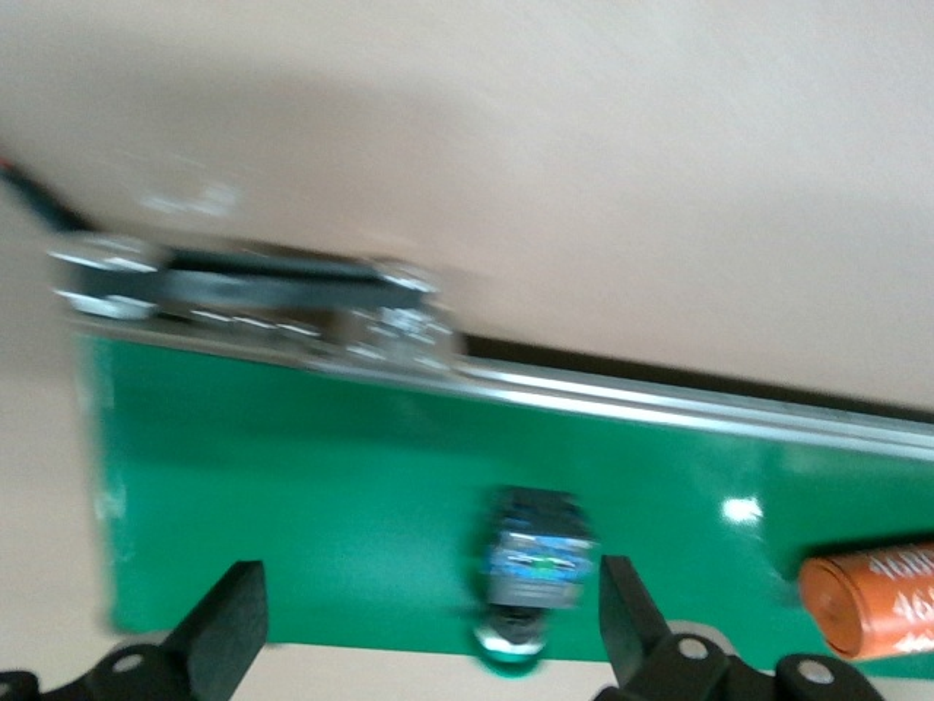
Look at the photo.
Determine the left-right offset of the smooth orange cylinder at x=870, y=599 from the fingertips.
About 7.5 inches right.
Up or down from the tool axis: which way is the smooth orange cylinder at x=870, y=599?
It's down in the gripper's frame.
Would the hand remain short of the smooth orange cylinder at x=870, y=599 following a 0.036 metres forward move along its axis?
yes
